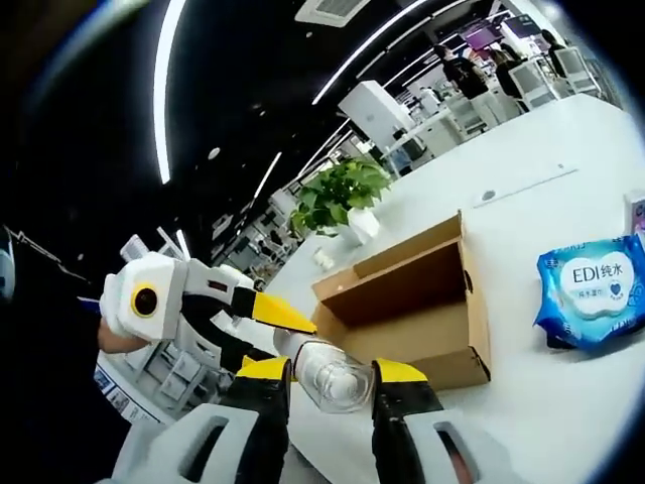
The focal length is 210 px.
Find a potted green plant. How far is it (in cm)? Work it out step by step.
Pixel: (337, 201)
Opposite edges: (303, 188), (372, 206)
Apparent span = √((372 - 303)² + (206 - 188)²) = 71 px
Actual span ≈ 23.3 cm
Depth = focal length · actual span / apparent span = 210 · 23.3 / 71 = 68.9 cm
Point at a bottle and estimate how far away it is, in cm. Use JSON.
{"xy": [335, 380], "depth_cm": 9.1}
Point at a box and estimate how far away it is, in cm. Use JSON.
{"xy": [408, 305], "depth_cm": 34.1}
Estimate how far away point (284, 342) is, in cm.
14.3
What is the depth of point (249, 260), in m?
5.740
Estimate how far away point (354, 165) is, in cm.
66.8
